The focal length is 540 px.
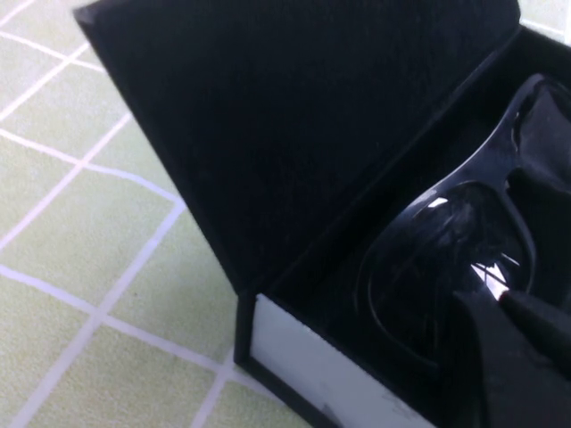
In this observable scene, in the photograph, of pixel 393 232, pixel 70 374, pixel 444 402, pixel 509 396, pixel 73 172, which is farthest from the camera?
pixel 73 172

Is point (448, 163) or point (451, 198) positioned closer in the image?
point (451, 198)

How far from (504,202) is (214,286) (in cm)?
9.3

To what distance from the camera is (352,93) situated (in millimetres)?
137

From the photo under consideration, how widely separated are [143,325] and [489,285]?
99 mm

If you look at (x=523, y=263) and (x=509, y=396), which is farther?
(x=523, y=263)

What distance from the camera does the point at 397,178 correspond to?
16.9 cm

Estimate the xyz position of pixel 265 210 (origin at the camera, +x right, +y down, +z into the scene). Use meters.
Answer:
(-0.004, -0.003, 0.120)

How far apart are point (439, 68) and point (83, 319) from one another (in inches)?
5.02

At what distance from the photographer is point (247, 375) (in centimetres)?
14.7

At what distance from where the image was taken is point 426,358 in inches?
5.60

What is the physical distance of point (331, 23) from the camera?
12.3 centimetres

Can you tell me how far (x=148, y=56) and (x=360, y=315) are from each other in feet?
0.30

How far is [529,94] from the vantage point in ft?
0.64

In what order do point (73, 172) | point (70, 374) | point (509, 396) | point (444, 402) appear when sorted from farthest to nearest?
1. point (73, 172)
2. point (70, 374)
3. point (444, 402)
4. point (509, 396)

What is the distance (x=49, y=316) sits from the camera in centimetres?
15.2

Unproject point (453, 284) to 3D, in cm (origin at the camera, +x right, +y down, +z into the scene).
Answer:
(4.9, 1.7, 15.5)

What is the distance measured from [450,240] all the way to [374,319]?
0.04 metres

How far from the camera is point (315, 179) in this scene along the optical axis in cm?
13.4

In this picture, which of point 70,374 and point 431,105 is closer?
point 70,374

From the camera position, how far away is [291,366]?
131 millimetres

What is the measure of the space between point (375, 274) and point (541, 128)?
3.36 inches

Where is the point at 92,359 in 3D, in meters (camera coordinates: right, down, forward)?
(-0.051, 0.036, 0.146)
